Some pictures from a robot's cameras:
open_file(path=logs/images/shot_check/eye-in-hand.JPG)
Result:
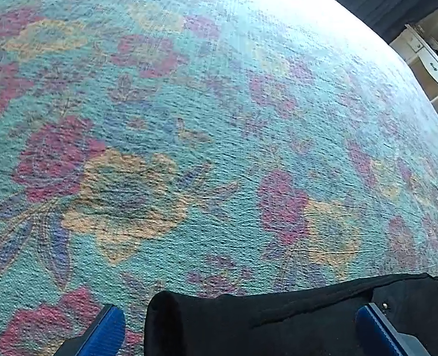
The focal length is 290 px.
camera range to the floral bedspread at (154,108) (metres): 0.222
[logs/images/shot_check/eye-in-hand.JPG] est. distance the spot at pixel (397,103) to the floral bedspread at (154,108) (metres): 0.671
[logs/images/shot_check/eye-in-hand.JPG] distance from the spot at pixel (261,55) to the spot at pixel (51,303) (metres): 0.369
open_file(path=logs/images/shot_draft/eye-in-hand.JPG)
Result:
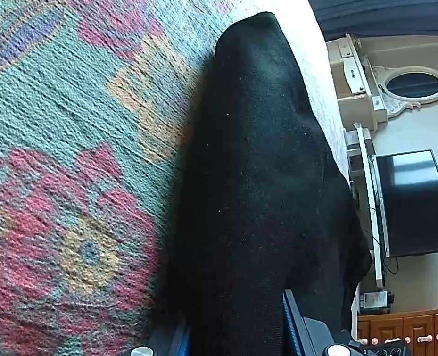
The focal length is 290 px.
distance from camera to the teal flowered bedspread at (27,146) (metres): 0.071
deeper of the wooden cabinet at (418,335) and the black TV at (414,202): black TV
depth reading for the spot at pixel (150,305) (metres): 0.102
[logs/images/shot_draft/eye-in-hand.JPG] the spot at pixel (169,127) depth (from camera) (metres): 0.137
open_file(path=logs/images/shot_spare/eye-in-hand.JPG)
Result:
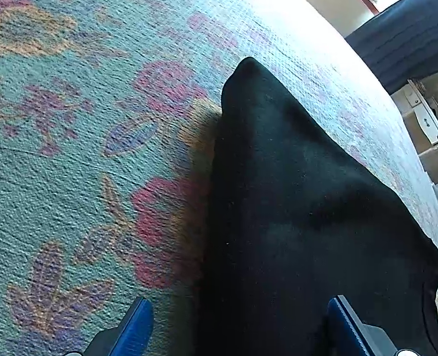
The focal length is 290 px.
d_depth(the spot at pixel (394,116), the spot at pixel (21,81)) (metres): 0.942
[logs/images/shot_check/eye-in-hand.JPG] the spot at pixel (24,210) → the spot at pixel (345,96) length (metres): 0.469
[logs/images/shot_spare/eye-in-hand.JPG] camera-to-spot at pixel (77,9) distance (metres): 0.167
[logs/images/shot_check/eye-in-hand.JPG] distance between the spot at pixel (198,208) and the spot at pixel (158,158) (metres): 0.044
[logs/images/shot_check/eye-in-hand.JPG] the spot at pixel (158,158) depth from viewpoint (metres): 0.197
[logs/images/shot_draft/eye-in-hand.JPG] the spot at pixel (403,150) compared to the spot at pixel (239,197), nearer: spot at pixel (239,197)
